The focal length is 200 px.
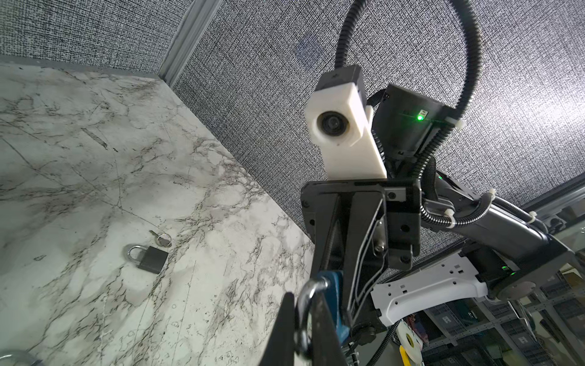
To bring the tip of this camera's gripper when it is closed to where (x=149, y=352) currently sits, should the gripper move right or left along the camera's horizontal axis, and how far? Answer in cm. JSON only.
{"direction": "left", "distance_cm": 18.6}

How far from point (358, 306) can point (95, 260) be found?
1.080 feet

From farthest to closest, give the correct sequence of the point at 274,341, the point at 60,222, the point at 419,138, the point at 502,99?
the point at 502,99 → the point at 60,222 → the point at 419,138 → the point at 274,341

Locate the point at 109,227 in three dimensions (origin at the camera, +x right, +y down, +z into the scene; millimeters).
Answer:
(-275, 53, 292)

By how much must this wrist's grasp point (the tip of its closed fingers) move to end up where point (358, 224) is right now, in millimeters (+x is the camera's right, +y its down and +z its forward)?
(40, -27, 46)

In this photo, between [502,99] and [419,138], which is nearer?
[419,138]

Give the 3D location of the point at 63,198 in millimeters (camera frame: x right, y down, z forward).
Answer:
(-319, 13, 274)

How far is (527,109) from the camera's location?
52.7cm

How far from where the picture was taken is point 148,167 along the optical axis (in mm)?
393

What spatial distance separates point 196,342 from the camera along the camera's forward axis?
0.289 m

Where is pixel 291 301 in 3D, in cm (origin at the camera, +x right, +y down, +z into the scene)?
(-0.4, 4.4, 8.5)

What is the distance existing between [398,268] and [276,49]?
607 millimetres

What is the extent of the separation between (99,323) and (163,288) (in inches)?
2.82

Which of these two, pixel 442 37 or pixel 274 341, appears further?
pixel 442 37

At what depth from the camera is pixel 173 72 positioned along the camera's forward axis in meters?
0.628

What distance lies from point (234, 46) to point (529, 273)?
79.0 centimetres

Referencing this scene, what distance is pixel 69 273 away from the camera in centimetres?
23.9

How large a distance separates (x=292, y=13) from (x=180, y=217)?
548 mm

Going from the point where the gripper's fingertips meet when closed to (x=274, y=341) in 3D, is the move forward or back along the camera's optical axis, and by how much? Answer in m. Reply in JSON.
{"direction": "back", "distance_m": 0.030}

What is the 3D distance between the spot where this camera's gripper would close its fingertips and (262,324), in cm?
35.1

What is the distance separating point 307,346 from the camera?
6.2cm

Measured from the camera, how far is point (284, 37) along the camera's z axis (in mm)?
563

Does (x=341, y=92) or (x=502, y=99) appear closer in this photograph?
(x=341, y=92)

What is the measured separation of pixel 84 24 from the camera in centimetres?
40.1

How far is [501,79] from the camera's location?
515mm

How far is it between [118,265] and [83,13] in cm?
45.4

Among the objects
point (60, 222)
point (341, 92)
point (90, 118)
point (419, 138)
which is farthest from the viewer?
point (90, 118)
